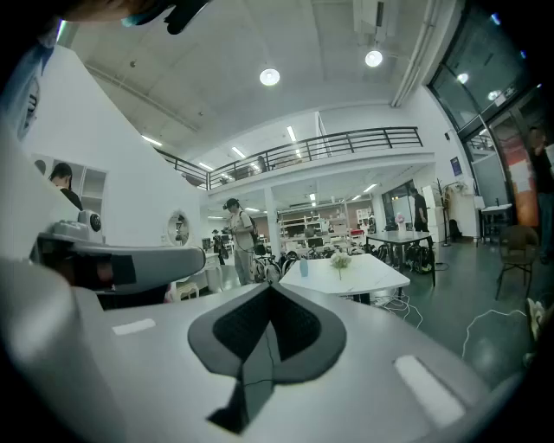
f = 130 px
Input: Not the pixel distance, the real one: how far is point (280, 130) from point (345, 258)? A rough figure will do.
Output: Approximately 6.2 m.
Input: Not the pixel distance, the real one: how far is point (381, 165) from point (202, 154)? A rough figure will do.
Output: Approximately 6.7 m.
Input: Not the pixel distance, the real one: how far is point (325, 115) from point (286, 172)? A rough figure will do.
Output: Approximately 2.5 m.
Input: Quick one: depth of point (202, 154)? A rough figure will do.
Output: 5.1 m or so.
